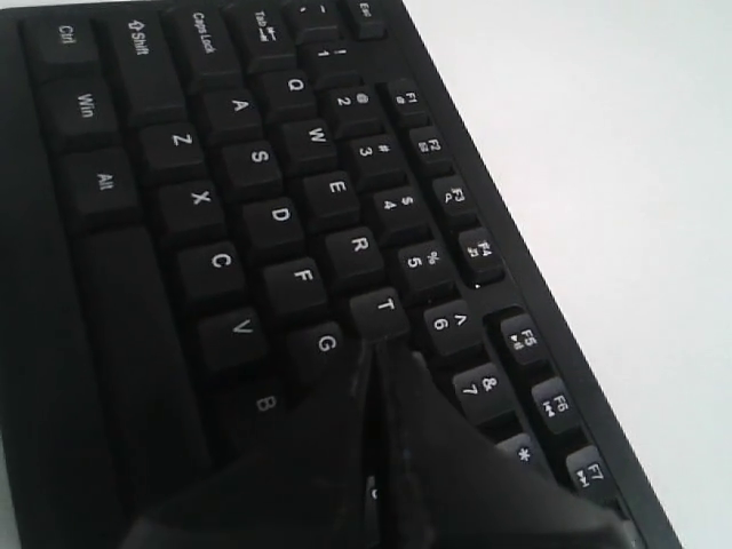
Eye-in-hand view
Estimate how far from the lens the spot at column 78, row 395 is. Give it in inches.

Approximately 4.9 inches

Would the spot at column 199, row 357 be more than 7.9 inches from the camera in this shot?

No

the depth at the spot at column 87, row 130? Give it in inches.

Approximately 5.8 inches

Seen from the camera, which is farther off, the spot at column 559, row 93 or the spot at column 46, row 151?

The spot at column 559, row 93

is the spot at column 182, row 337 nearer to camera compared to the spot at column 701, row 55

Yes

